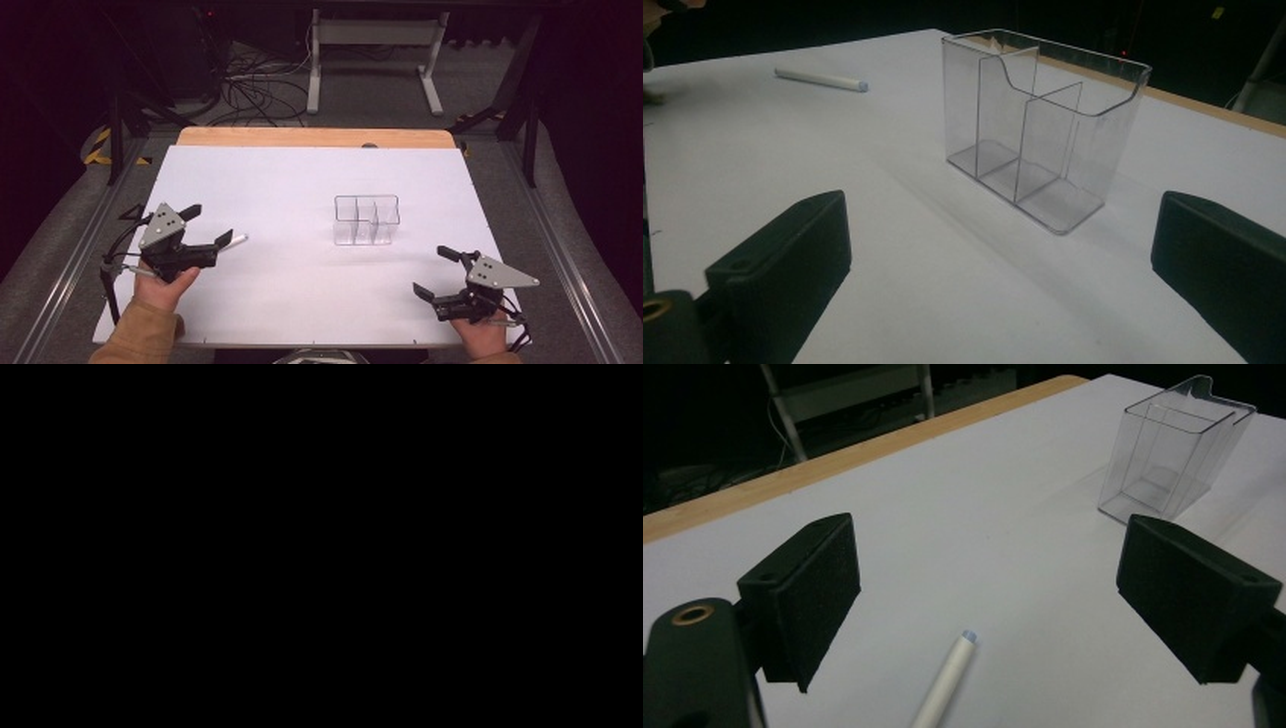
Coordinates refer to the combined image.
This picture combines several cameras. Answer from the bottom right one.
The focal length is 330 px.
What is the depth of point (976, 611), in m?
0.254
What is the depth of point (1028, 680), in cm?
21.3
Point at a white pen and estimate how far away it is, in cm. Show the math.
Pixel: (945, 681)
Edge pixels: (936, 676), (959, 688)
Size in the image = √((959 - 936)² + (688 - 676)²) = 26 px
Physical size ≈ 1.7 cm
Distance from the camera = focal length × physical size / size in the image = 330 × 1.7 / 26 = 21.6 cm
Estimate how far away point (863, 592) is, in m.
0.275
